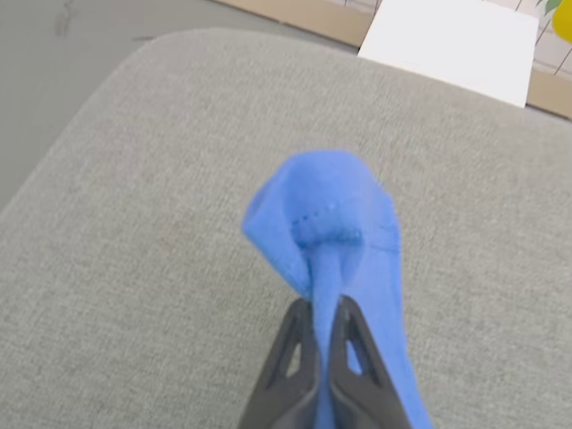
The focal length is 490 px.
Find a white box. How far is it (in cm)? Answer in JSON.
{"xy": [453, 36], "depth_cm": 66.2}
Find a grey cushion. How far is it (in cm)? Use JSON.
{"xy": [62, 387], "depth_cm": 20.0}
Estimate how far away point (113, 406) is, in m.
0.196
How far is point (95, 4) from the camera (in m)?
0.840
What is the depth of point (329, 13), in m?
0.795
